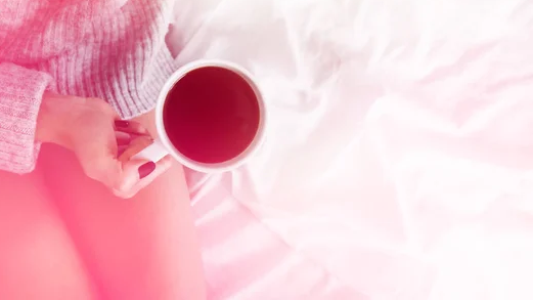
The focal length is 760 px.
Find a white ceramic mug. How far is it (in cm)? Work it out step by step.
Position in the image: (170, 147)
Edge pixels: (133, 157), (259, 88)
Apparent size = √((259 - 133)² + (157 - 88)²) = 144 px
Real size ≈ 11.5 cm
Depth = focal length × real size / apparent size = 760 × 11.5 / 144 = 60.7 cm
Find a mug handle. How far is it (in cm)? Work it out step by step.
Position in the image: (152, 152)
Edge pixels: (132, 158), (166, 148)
Apparent size = √((166 - 132)² + (158 - 148)²) = 35 px
Real size ≈ 2.8 cm
Depth = focal length × real size / apparent size = 760 × 2.8 / 35 = 60.8 cm
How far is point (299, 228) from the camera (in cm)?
77.0
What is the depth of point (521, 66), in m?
0.771
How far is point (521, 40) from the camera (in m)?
0.774
